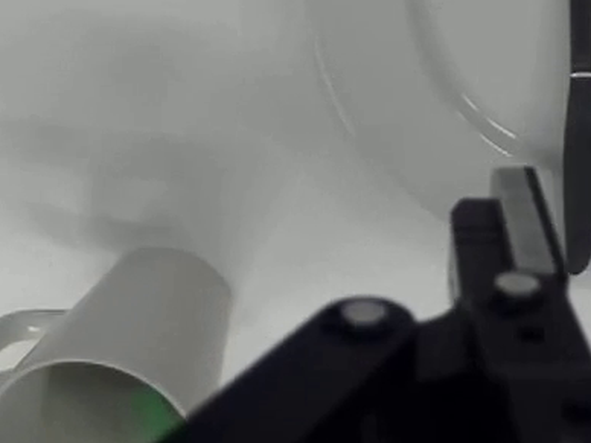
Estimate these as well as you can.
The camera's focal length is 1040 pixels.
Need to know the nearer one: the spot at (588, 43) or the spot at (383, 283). spot at (588, 43)
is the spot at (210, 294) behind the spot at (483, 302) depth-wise yep
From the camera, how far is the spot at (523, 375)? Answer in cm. 10.2
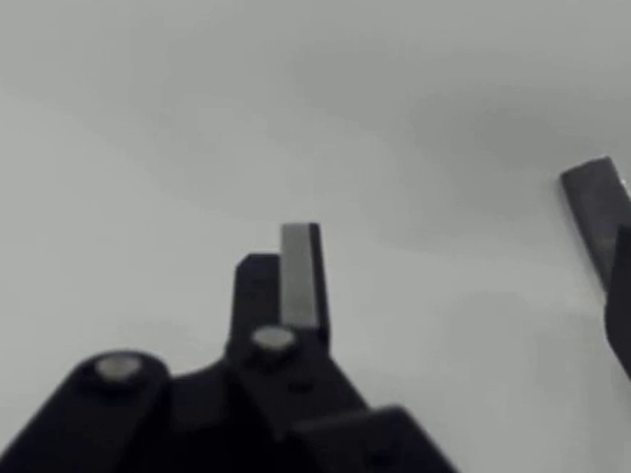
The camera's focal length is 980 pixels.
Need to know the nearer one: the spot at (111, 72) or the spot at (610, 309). spot at (610, 309)
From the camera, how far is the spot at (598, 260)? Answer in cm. 18.3
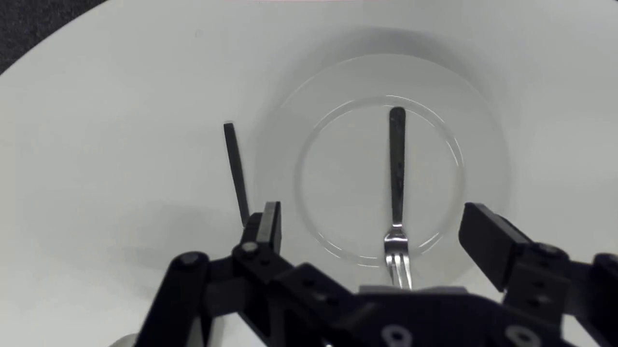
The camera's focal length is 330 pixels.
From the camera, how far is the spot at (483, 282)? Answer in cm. 36.8
